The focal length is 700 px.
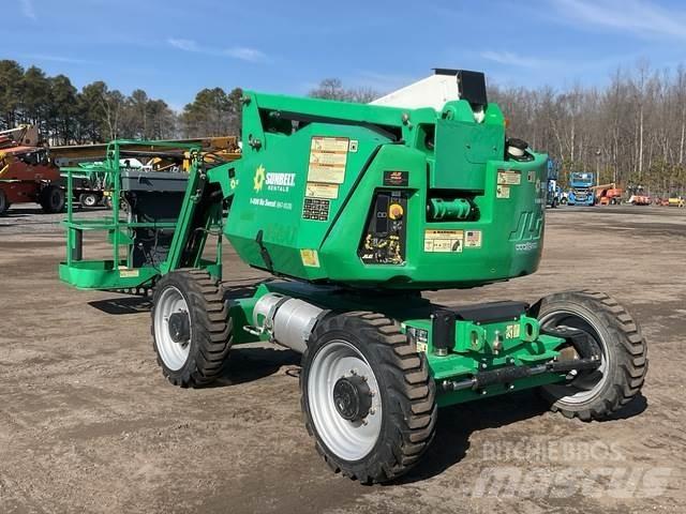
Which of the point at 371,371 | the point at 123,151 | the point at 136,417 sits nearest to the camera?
the point at 371,371

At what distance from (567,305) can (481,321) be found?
3.05ft

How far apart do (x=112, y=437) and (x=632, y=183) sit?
82900 millimetres

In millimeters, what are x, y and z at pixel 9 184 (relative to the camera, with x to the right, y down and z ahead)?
(-13744, -2978, 28797)

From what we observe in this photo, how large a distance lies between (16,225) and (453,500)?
23.3 m

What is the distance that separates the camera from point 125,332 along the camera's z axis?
8062mm

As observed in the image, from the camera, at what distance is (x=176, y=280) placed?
20.1 feet

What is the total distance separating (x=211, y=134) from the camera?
76312 mm

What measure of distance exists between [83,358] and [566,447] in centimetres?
463

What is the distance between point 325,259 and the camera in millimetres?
4668

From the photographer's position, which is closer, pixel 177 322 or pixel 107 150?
pixel 177 322

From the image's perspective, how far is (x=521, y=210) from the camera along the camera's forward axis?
483cm

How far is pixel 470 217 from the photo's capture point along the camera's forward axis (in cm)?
476

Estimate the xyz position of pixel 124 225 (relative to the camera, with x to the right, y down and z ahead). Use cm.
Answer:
(-279, -40, 895)

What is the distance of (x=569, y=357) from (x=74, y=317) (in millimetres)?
6233

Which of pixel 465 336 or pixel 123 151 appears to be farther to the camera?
pixel 123 151

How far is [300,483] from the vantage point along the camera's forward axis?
4172 millimetres

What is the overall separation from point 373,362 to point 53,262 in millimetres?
11843

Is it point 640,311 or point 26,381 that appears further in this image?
point 640,311

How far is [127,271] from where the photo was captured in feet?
28.9

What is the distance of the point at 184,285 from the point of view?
5961 millimetres

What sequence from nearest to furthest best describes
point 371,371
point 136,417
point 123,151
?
point 371,371 < point 136,417 < point 123,151

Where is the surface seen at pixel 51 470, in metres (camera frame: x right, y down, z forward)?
(-1.77, 1.30, 4.27)
